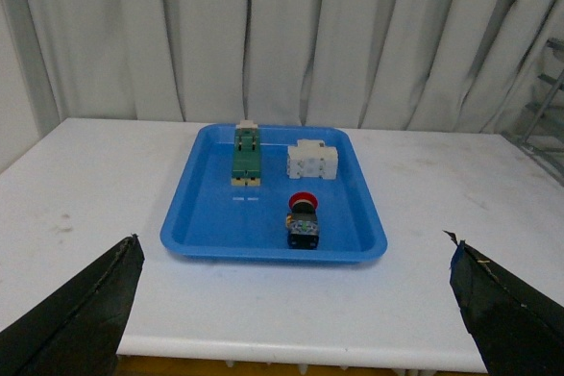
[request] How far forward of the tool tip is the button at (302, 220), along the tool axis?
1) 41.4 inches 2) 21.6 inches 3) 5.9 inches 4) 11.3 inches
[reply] 4) 11.3 inches
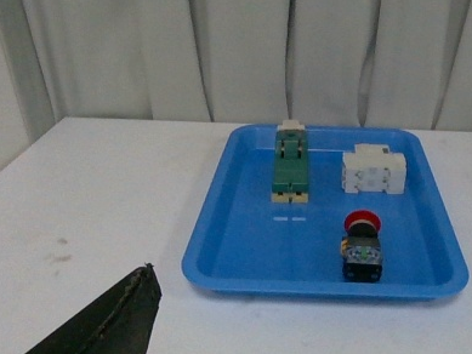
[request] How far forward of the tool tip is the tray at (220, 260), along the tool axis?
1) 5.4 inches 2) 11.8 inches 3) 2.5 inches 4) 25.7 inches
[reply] 2) 11.8 inches
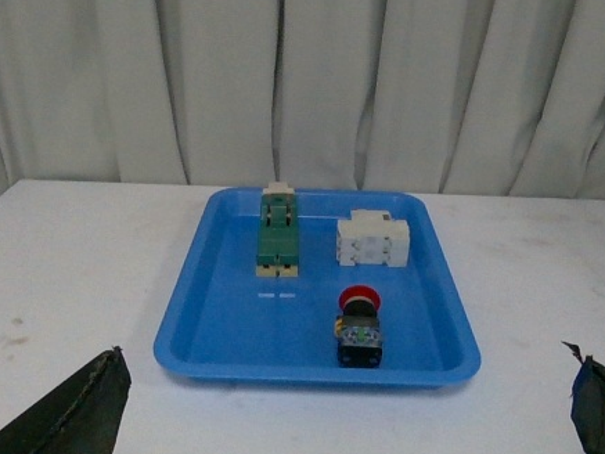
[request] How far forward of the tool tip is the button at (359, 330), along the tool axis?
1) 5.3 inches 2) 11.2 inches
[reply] 2) 11.2 inches
